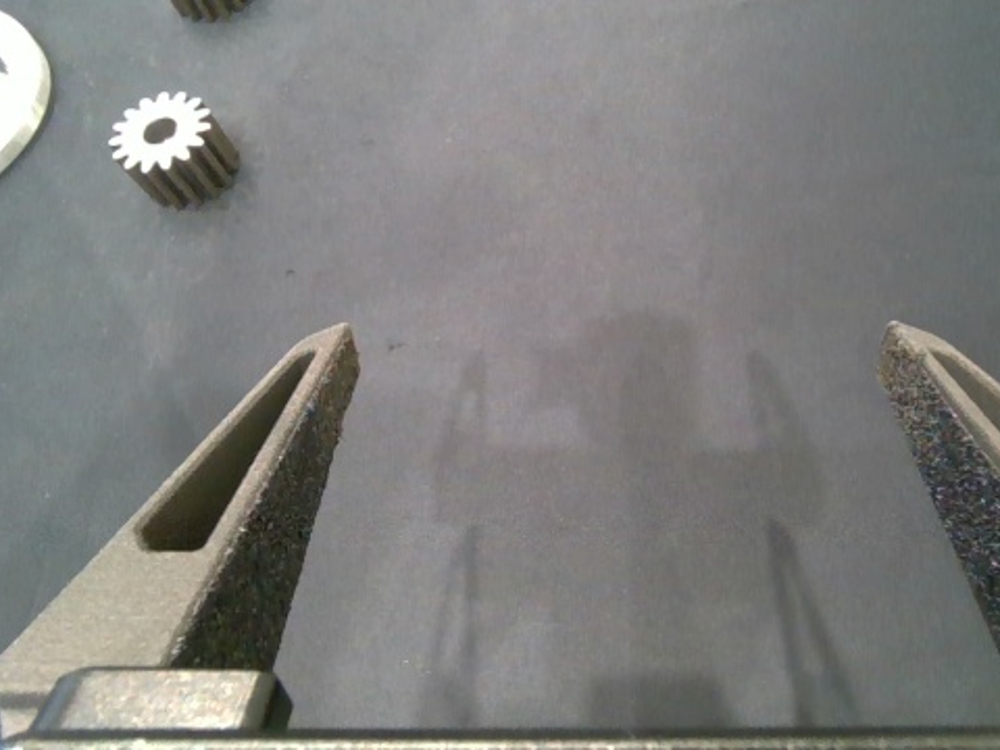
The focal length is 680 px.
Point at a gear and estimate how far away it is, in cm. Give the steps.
Pixel: (178, 155)
Endpoints: (136, 182), (214, 119)
Apparent size = √((214 - 136)² + (182 - 119)²) = 100 px
Physical size ≈ 4.0 cm
Depth = focal length · physical size / apparent size = 680 · 4.0 / 100 = 27.2 cm
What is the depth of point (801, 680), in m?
0.205
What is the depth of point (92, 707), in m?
0.060
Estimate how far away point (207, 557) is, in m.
0.075
